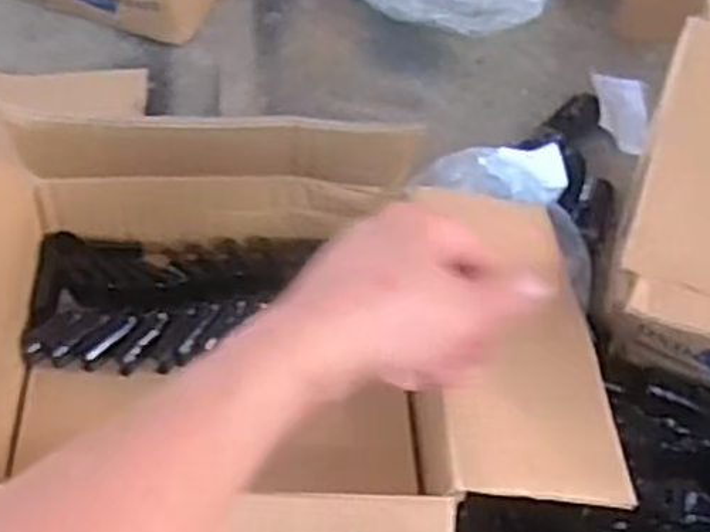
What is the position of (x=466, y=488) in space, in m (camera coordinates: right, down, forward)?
(0.070, 0.143, 0.630)

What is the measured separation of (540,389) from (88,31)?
27.21 inches

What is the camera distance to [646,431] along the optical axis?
77.2 cm

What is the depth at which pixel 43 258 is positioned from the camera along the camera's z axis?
31.03 inches

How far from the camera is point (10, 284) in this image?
0.73m

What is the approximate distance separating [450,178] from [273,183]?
17.6 centimetres

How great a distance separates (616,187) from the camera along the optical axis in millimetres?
955

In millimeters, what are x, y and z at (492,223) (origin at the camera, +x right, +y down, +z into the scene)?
(107, -34, 785)

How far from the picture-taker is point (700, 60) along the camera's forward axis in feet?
2.97

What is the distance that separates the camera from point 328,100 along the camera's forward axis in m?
1.06

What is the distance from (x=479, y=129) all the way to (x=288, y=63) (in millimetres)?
224

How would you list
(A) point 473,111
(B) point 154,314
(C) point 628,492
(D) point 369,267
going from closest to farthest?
(D) point 369,267
(C) point 628,492
(B) point 154,314
(A) point 473,111

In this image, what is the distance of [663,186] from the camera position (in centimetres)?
81.9

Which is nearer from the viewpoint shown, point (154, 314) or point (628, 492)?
point (628, 492)

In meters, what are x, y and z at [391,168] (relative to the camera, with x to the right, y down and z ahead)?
(0.027, -0.076, 0.753)

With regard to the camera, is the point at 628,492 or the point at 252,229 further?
the point at 252,229

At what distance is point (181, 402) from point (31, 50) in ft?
2.77

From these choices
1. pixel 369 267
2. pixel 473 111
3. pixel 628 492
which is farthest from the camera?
pixel 473 111

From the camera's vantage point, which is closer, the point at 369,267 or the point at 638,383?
the point at 369,267

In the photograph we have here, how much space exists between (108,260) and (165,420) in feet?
1.64

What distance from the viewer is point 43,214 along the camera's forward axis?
0.78 metres

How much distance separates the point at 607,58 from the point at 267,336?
0.82 metres

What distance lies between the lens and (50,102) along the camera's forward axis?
92.4cm
